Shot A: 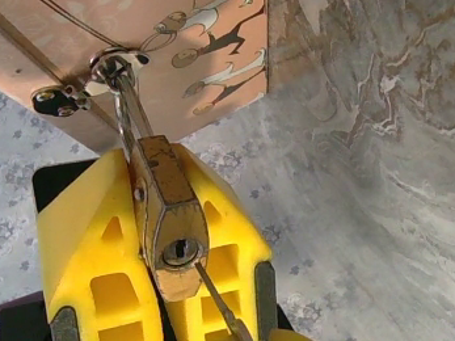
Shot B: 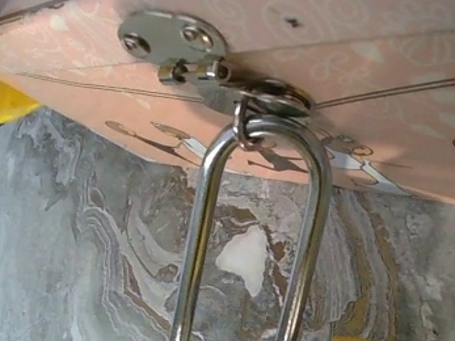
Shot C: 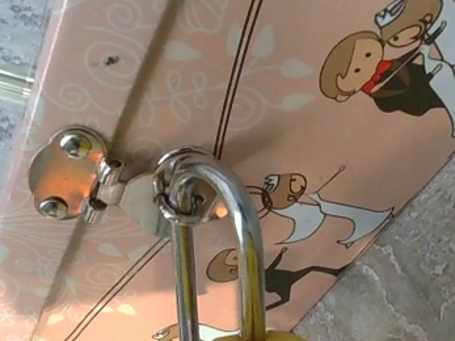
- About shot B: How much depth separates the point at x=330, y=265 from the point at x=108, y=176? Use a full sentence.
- Behind the point at x=330, y=265, at a greater camera distance, sits the point at x=108, y=176, by 9.3 cm.
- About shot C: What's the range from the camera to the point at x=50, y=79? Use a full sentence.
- The point at x=50, y=79 appears at a camera distance of 7.9 cm.
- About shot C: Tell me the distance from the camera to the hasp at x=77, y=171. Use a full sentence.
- The hasp at x=77, y=171 lies at roughly 8.9 cm from the camera.
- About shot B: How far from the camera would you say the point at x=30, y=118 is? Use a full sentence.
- The distance from the camera to the point at x=30, y=118 comes out to 31.3 cm.
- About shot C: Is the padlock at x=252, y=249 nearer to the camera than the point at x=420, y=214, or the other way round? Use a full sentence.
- In the depth comparison of the point at x=420, y=214 and the padlock at x=252, y=249, the closer one is the padlock at x=252, y=249.
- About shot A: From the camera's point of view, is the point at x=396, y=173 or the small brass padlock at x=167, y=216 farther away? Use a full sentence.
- Measured from the camera, the farther of the small brass padlock at x=167, y=216 and the point at x=396, y=173 is the point at x=396, y=173.
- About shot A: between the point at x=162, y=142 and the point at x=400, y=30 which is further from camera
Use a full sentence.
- Of the two, the point at x=162, y=142 and the point at x=400, y=30, the farther is the point at x=162, y=142.
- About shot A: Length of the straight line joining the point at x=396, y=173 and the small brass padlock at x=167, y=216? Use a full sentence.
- The distance from the point at x=396, y=173 to the small brass padlock at x=167, y=216 is 6.7 cm.
